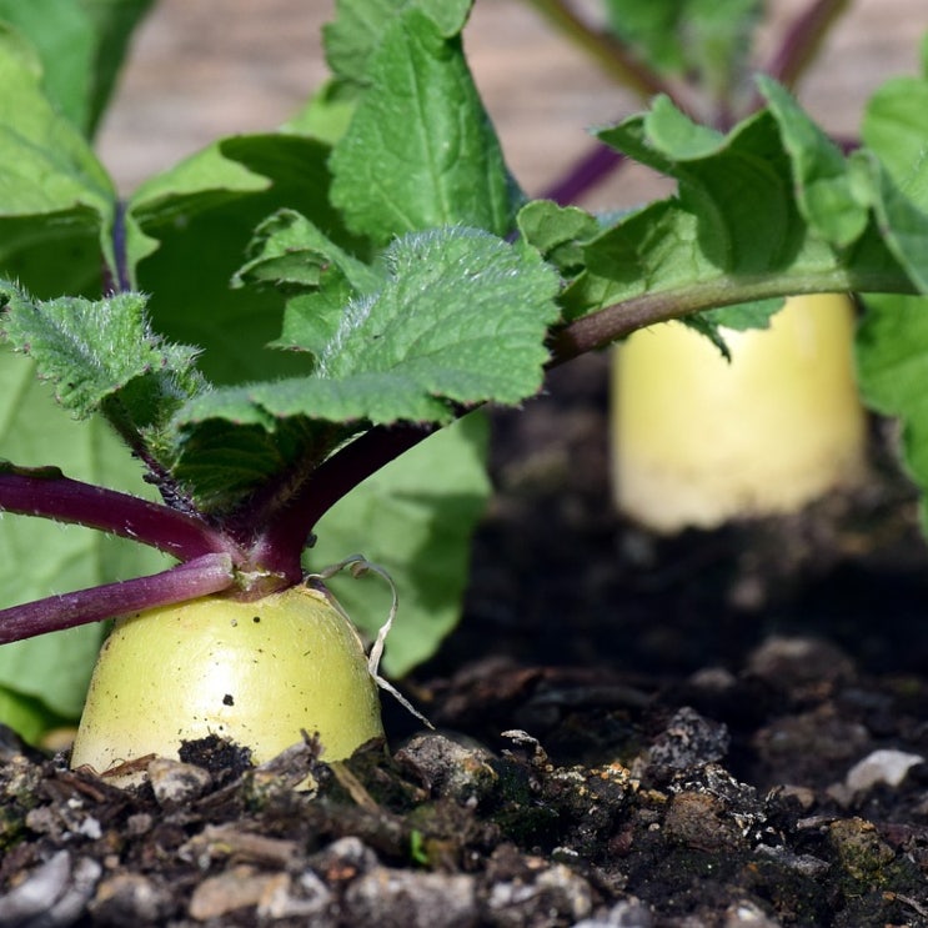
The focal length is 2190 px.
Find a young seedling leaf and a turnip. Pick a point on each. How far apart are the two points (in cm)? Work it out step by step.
Young seedling leaf: at (379, 364), depth ≈ 38.3 cm
Turnip: at (229, 680), depth ≈ 39.5 cm
Gap in the image plane ≈ 6.3 cm
Depth gap = 39.5 − 38.3 = 1.2 cm
Total distance = √(gap in the image plane² + depth gap²) = √(6.3² + 1.2²) = 6.4 cm
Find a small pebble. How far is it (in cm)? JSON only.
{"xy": [177, 781], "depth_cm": 38.1}
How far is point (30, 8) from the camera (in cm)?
59.7
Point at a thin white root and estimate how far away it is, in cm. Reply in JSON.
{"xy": [381, 637], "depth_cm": 40.5}
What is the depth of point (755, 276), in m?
0.394
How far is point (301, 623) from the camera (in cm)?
40.2
